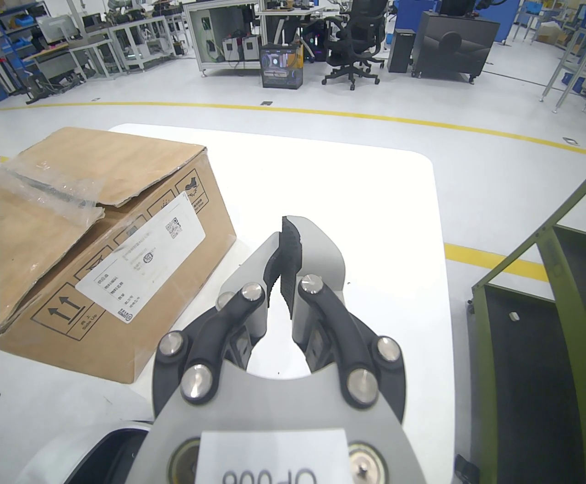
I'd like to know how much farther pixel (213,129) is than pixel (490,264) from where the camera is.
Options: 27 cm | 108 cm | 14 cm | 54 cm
108 cm

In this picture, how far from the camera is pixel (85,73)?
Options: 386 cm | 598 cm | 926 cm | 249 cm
386 cm

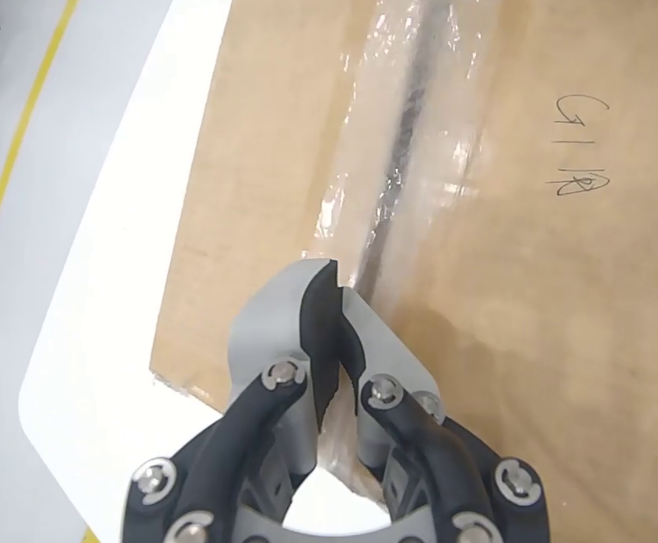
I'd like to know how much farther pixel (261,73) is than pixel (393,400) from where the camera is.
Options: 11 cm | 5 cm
11 cm

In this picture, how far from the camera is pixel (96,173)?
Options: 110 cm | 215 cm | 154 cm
154 cm

